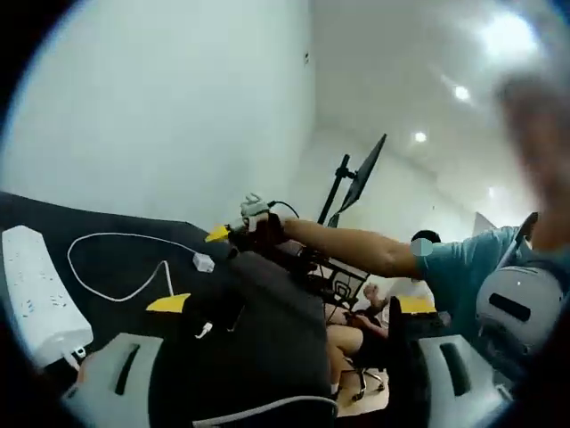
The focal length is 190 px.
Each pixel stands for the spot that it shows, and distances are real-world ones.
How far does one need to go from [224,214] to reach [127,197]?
0.737 m

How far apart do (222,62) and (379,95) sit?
1.743 metres

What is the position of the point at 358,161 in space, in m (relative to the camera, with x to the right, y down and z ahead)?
(1.008, -0.753, 2.508)

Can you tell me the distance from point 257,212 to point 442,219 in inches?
129.02

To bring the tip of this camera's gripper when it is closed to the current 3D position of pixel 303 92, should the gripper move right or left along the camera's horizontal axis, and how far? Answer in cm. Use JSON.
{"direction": "right", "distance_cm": 15.1}

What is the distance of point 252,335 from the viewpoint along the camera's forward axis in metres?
0.262

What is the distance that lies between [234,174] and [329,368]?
3.572ft

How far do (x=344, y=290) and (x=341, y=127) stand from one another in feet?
6.932

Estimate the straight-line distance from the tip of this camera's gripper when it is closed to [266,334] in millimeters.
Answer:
226

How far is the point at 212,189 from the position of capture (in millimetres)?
946

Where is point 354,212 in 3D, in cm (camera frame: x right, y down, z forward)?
(93.3, -2.4, 253.2)

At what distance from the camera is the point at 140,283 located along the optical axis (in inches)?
9.08

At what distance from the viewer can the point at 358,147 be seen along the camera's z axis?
2504mm

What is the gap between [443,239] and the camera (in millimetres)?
2363

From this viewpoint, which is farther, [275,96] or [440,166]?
[440,166]

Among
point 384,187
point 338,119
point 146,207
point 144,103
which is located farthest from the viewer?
point 384,187

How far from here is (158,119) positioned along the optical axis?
0.451 meters

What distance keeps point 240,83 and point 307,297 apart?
3.212 feet

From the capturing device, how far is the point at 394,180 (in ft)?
8.179

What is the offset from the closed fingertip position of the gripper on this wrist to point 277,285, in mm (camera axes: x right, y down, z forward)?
(-32, 175, 442)

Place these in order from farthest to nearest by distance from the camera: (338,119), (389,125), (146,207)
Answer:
1. (338,119)
2. (389,125)
3. (146,207)

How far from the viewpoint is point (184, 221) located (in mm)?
808

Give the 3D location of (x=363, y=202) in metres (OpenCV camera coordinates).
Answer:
(1.073, -0.163, 2.531)

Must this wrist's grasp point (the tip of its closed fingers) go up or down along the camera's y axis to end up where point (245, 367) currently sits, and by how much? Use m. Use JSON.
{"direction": "down", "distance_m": 0.147}

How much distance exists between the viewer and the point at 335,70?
148.9 centimetres

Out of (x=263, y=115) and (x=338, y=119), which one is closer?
(x=263, y=115)

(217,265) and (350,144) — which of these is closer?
(217,265)
